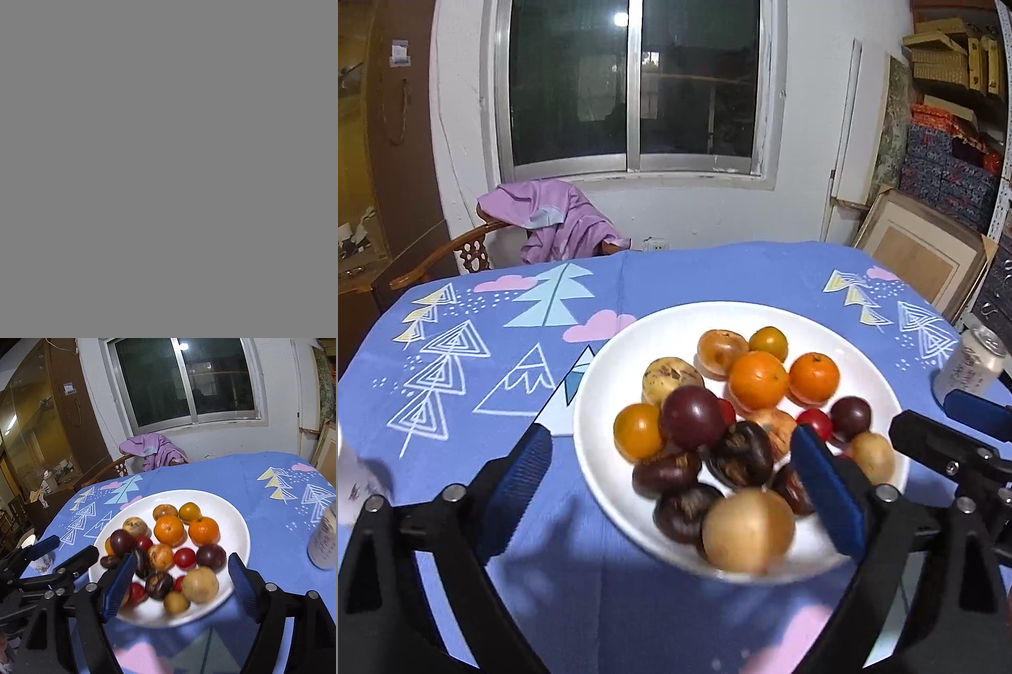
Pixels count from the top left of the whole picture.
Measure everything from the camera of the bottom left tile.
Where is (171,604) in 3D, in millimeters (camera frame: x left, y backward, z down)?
(-2, -151, 108)

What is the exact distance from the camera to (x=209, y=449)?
1.21 metres

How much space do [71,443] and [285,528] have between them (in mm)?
1267

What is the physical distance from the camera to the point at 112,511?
15.86 inches

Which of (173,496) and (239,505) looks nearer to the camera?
(239,505)

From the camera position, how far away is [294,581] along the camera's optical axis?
0.15 m

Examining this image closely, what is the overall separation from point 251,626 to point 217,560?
98 mm

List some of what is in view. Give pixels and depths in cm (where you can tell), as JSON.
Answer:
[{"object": "drink can", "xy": [333, 534]}, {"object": "white plate", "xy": [222, 506], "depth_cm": 26.3}, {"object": "orange", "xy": [168, 529], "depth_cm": 22.9}, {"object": "dark red plum", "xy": [121, 542], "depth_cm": 21.7}]

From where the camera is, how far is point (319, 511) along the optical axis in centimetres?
20.6

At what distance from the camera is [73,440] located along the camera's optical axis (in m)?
0.95

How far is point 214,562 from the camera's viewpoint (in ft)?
0.58

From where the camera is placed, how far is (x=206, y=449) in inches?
47.93

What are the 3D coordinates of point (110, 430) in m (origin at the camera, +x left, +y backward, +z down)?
(0.520, -1.248, -0.679)

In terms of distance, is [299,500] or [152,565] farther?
[299,500]

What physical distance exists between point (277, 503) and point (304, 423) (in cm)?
121.7

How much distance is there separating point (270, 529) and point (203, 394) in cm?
125.6

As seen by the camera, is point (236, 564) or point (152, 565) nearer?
point (236, 564)

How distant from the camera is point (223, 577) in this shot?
0.18 m
